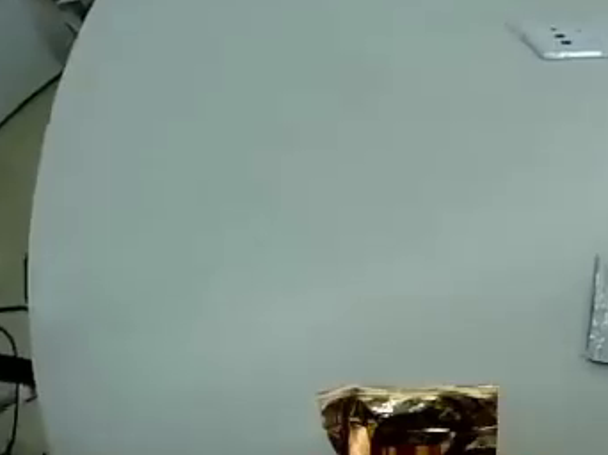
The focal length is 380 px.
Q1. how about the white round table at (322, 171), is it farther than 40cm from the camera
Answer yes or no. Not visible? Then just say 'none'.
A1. No

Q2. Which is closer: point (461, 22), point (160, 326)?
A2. Point (160, 326)

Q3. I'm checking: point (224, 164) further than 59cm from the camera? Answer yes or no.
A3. No

